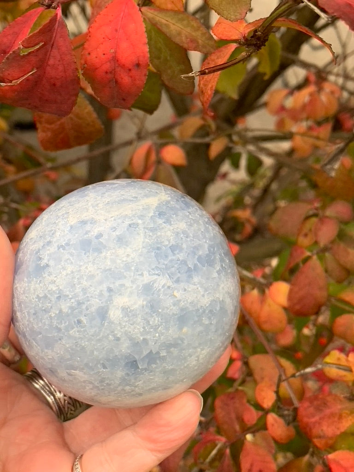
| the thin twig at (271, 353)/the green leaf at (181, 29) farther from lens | The thin twig. |
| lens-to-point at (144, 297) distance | 26.6 cm. |
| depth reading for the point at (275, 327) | 36.4 cm. |
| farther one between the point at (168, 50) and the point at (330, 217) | The point at (330, 217). |
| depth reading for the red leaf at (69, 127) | 31.1 cm. |
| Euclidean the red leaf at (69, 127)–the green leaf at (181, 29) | 7.5 cm. |
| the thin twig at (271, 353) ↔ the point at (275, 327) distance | 1.8 cm. |
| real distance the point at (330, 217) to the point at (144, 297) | 13.8 cm. |
